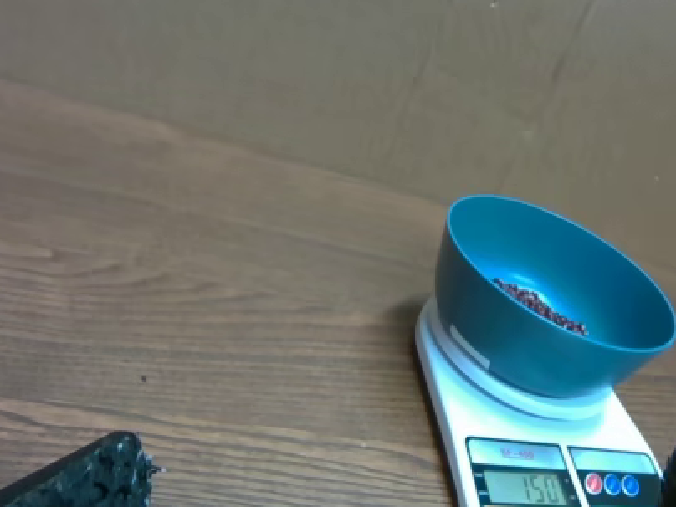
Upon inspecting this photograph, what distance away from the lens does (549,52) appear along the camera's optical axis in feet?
1.85

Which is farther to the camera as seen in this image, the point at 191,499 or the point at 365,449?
the point at 365,449

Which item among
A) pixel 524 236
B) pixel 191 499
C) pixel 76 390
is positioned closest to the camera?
pixel 191 499

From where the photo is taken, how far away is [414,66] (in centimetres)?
56.8

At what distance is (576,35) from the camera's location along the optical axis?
0.56 m

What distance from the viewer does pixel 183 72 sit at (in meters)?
0.56

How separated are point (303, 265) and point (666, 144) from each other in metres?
0.49

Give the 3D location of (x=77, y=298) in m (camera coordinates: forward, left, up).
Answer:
(0.342, 0.151, -0.027)

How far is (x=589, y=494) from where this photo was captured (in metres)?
0.30

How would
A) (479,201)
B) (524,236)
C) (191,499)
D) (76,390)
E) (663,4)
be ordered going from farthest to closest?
(663,4)
(524,236)
(479,201)
(76,390)
(191,499)

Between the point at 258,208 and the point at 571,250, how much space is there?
27.1cm

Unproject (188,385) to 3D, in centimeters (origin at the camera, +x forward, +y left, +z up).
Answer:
(31.0, 8.1, -7.3)

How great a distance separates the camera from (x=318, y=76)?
57.0cm

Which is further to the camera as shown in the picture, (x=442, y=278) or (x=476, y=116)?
(x=476, y=116)

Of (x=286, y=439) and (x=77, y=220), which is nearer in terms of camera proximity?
(x=286, y=439)

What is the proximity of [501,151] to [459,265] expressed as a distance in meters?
0.35

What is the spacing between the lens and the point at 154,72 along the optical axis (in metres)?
0.56

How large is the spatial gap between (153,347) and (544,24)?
488 millimetres

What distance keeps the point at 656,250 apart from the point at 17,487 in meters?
0.80

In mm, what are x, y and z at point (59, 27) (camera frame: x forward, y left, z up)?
(540, 250, 205)

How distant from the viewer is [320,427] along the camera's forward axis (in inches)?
12.22

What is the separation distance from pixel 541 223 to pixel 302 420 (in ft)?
0.79

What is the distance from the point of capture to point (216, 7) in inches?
21.03
